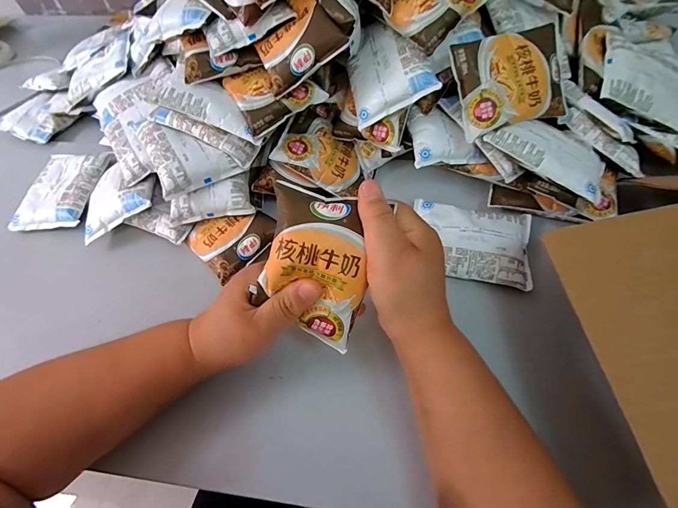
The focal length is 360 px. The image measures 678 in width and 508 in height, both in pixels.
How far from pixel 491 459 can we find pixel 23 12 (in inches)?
47.52

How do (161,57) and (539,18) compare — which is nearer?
(539,18)

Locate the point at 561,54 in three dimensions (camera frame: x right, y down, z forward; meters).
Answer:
(0.254, -0.228, 0.414)

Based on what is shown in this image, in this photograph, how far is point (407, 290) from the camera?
0.835 feet

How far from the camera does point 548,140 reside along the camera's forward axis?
0.387 metres

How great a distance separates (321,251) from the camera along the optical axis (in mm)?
263

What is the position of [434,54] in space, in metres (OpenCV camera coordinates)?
(0.103, -0.216, 0.393)

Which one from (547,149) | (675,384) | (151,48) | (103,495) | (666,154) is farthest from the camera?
(103,495)

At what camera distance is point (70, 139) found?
0.575m

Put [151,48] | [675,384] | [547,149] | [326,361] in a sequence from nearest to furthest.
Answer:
[675,384] < [326,361] < [547,149] < [151,48]

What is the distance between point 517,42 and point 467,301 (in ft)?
0.907

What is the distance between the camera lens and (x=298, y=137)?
434 millimetres

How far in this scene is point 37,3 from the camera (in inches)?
31.36

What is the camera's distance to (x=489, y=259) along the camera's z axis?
380 millimetres

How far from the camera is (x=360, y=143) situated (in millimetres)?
463

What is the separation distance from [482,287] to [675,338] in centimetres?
15.3

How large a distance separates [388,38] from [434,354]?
13.25 inches

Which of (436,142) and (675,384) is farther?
(436,142)

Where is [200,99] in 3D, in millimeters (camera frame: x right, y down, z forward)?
(-150, -167, 391)

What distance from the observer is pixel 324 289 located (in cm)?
27.6

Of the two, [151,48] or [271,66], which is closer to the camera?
[271,66]

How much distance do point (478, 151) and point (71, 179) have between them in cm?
51.5

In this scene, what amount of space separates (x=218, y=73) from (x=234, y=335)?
0.292 m
